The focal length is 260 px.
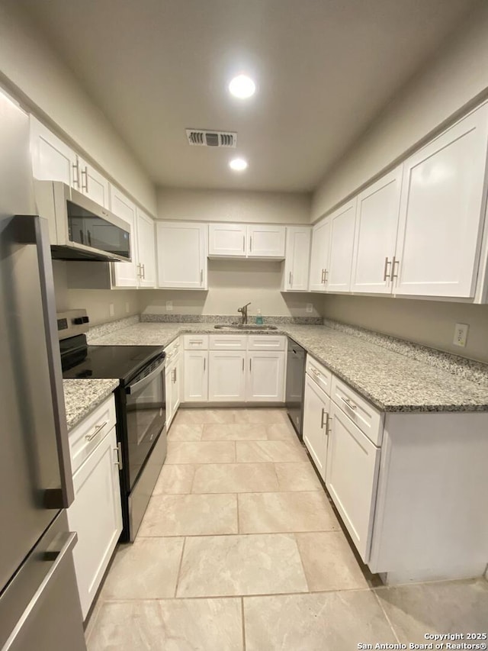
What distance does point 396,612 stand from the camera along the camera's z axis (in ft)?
3.83

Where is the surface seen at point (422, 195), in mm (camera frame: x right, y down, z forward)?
(971, -704, 1411)

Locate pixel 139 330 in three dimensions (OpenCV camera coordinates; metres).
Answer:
(-1.10, 0.06, 2.73)

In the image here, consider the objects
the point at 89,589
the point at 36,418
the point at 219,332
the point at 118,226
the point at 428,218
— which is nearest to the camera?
the point at 36,418

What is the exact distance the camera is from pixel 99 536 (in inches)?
45.1

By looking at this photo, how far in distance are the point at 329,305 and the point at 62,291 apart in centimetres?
291

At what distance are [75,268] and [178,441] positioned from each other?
66.2 inches

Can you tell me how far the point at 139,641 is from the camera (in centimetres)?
105

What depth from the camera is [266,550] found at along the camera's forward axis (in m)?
1.42

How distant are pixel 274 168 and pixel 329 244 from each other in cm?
92

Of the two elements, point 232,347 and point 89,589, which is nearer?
point 89,589

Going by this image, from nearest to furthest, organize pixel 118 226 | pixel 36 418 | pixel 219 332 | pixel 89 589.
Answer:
1. pixel 36 418
2. pixel 89 589
3. pixel 118 226
4. pixel 219 332

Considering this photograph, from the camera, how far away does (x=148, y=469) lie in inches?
65.9

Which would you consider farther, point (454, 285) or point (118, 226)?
point (118, 226)

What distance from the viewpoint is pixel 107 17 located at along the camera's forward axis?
1.15 m

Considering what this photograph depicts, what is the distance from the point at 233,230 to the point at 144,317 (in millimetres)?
1594

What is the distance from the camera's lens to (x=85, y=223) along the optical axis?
1290mm

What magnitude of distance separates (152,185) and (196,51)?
1831mm

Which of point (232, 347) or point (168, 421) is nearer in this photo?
point (168, 421)

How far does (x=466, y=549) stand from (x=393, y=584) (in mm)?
391

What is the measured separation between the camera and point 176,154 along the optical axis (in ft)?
7.57

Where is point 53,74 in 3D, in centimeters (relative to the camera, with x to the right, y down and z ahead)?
(-95, -126, 130)

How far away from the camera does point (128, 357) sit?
66.7 inches
